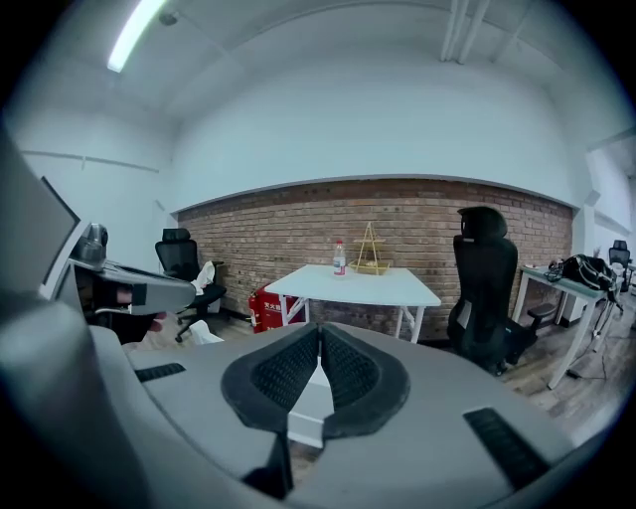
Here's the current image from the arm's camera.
distance camera to the point at (369,190)	1075 mm.
the point at (305,286) camera depth	734 mm.
distance from camera to the point at (306,136)	1029 mm.
